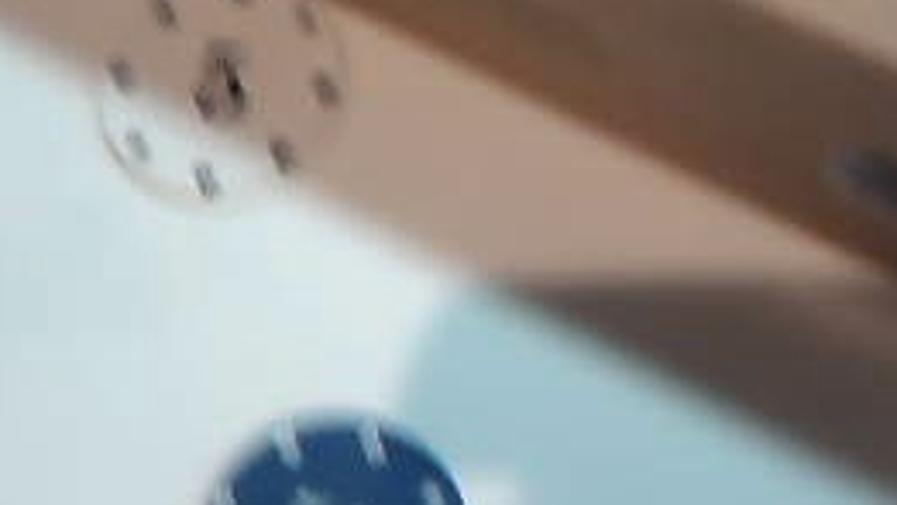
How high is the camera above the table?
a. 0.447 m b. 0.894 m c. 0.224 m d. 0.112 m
c

